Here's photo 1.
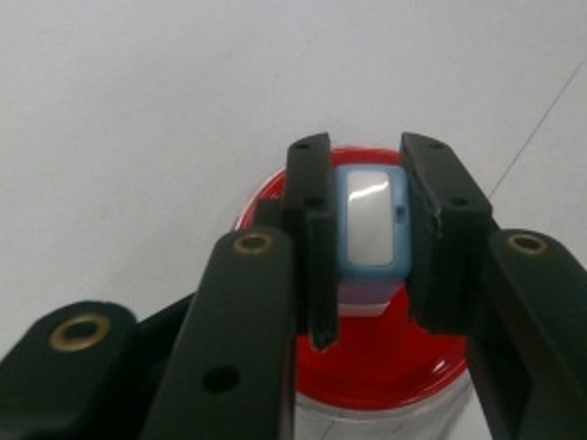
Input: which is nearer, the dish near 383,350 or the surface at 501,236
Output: the surface at 501,236
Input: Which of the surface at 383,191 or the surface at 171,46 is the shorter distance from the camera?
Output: the surface at 383,191
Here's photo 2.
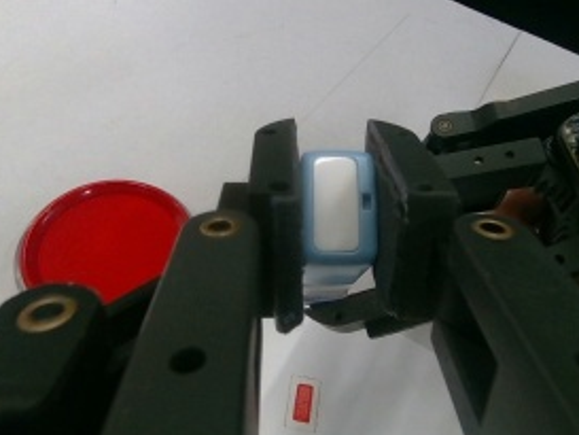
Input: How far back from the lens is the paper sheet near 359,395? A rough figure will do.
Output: 20 centimetres
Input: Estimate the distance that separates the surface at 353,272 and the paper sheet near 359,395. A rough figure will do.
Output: 12 centimetres
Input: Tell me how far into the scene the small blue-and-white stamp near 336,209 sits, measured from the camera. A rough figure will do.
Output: 10 centimetres
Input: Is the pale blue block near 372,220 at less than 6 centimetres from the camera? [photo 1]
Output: no
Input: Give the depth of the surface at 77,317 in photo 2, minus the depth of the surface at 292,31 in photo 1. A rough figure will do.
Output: -12 centimetres
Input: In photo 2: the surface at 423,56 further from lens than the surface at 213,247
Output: yes
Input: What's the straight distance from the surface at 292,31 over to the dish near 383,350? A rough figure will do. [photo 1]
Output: 12 centimetres
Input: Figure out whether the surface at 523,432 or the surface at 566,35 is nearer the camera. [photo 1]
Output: the surface at 523,432
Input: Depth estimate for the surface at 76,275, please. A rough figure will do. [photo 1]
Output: 14 centimetres
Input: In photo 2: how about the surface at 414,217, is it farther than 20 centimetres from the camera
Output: no
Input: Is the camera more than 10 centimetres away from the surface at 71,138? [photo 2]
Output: yes
